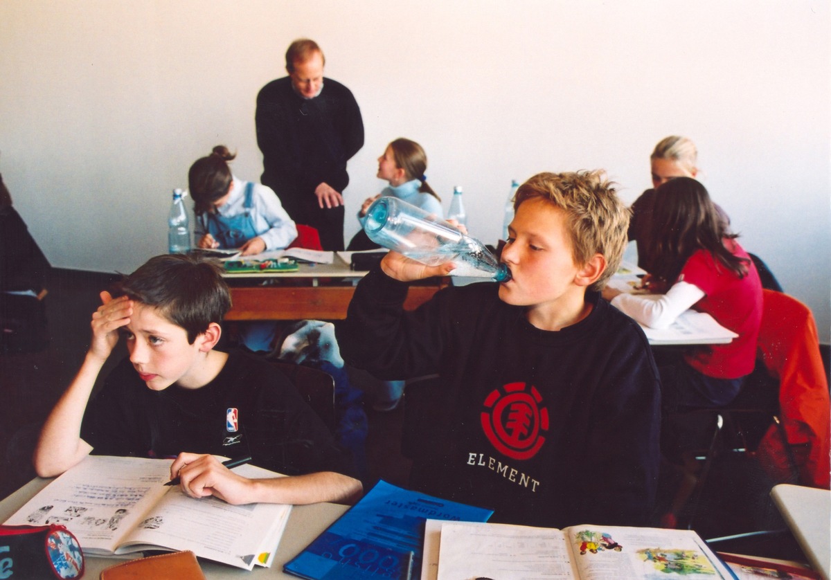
[request] Could you check which is nearer to the camera, the wooden desk at pixel (307, 293) or the boy drinking from bottle at pixel (527, 367)?
[reply] The boy drinking from bottle sits closer.
[request] Which sits further from the lens, pixel (595, 122) or the green object on desk at pixel (260, 266)?
[reply] Pixel (595, 122) is more distant.
[request] distance camera pixel (278, 302)
[reply] Somewhere near 1.99 meters.
[request] What's the z-distance of the plastic water bottle at pixel (431, 240) from the camera?
[reply] I'd say 1.21 meters.
[request] How far back from the lens is the pen in hand?
[reply] Estimated at 1.03 meters.
[request] How far is pixel (624, 380) from where the picture was taken?
[reply] 1.10 meters, roughly.
[request] So how far away from us is pixel (697, 277) in this picture?
[reply] The depth is 1.69 meters.
[request] I'm wondering how far the pen in hand at pixel (224, 463) is from the plastic water bottle at pixel (431, 240).
[reply] Straight line: 0.45 meters.
